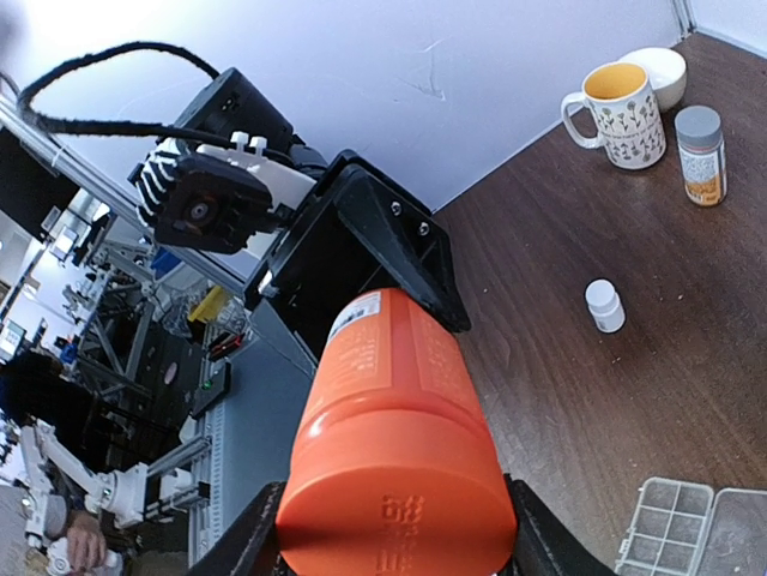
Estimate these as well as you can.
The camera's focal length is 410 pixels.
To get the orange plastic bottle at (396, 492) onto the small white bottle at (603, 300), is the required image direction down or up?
Up
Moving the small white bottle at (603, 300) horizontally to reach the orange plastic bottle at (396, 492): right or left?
Left
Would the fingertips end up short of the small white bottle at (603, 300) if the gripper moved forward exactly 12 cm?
Yes
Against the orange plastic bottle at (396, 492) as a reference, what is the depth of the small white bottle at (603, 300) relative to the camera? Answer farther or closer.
Farther
